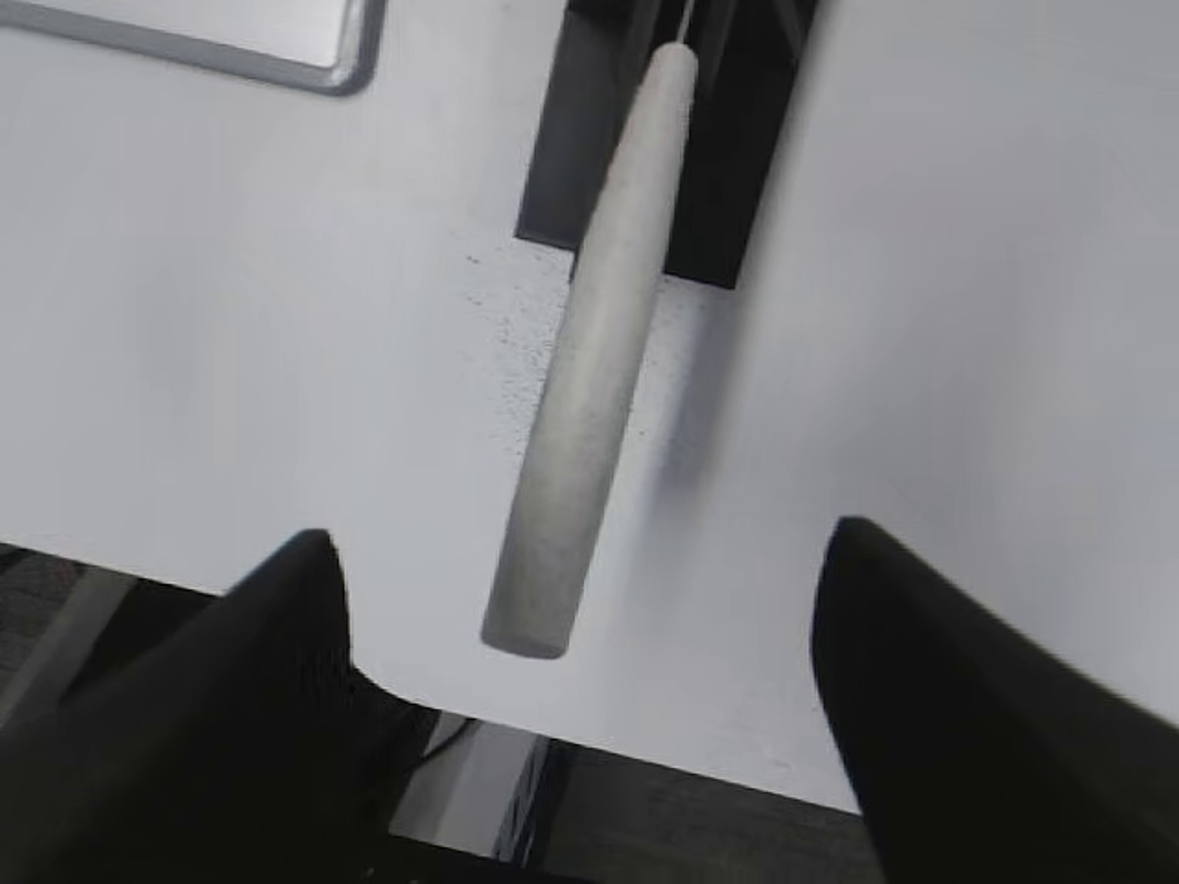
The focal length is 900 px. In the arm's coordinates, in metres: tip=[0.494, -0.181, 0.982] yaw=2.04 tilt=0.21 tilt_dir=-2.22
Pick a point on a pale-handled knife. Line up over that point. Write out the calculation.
Pale-handled knife: at (584, 367)
Going straight down, the gripper lands at: (605, 466)
Gap right in the picture ≈ -0.003 m
Gap up in the picture ≈ 0.020 m
Picture right, in the arm's axes = (cos(yaw), sin(yaw)) = (cos(2.04), sin(2.04)) = (-0.452, 0.892)
Picture up, in the arm's axes = (-sin(yaw), cos(yaw)) = (-0.892, -0.452)
Move = gap right × picture right + gap up × picture up = -0.003 × (-0.452, 0.892) + 0.020 × (-0.892, -0.452) = (-0.016, -0.012) m
New position = tip + move = (0.494, -0.181) + (-0.016, -0.012) = (0.478, -0.193) m
Distance to move = √((-0.016)² + (-0.012)²) = 0.02000 m
Already lined up (within 0.02 m)? 0.02000 ≥ 0.02, so no
